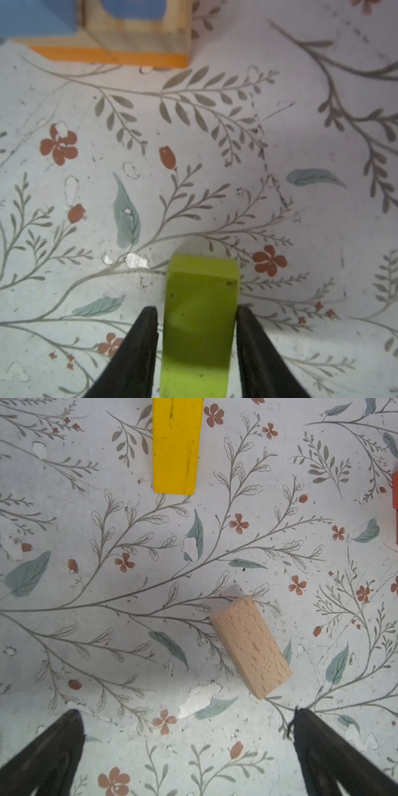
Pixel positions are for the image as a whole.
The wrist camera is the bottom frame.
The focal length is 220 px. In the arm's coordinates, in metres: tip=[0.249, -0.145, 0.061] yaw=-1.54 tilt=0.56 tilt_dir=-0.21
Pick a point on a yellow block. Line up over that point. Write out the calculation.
Yellow block: at (175, 447)
Where the gripper would land: (176, 682)
Gap right in the picture ≈ -0.002 m
Gap up in the picture ≈ 0.142 m
Picture right, in the arm's axes = (cos(yaw), sin(yaw)) = (cos(-1.54), sin(-1.54)) = (0.031, -1.000)
Picture up, in the arm's axes = (-sin(yaw), cos(yaw)) = (1.000, 0.031)
Move = gap right * picture right + gap up * picture up = -0.002 * (0.031, -1.000) + 0.142 * (1.000, 0.031) = (0.142, 0.006) m
New position = tip + move = (0.249, -0.145) + (0.142, 0.006) = (0.391, -0.139) m
Length of the move = sqrt(0.142^2 + 0.006^2) = 0.142 m
Lined up to begin with (within 0.02 m)? 0.142 >= 0.02, so no
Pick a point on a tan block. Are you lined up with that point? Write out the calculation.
Tan block: at (251, 646)
Where the gripper would land: (176, 682)
Gap right in the picture ≈ 0.049 m
Gap up in the picture ≈ 0.024 m
Picture right, in the arm's axes = (cos(yaw), sin(yaw)) = (cos(-1.54), sin(-1.54)) = (0.031, -1.000)
Picture up, in the arm's axes = (-sin(yaw), cos(yaw)) = (1.000, 0.031)
Move = gap right * picture right + gap up * picture up = 0.049 * (0.031, -1.000) + 0.024 * (1.000, 0.031) = (0.026, -0.048) m
New position = tip + move = (0.249, -0.145) + (0.026, -0.048) = (0.275, -0.193) m
Length of the move = sqrt(0.026^2 + (-0.048)^2) = 0.055 m
Lined up (within 0.02 m)? 0.055 >= 0.02, so no
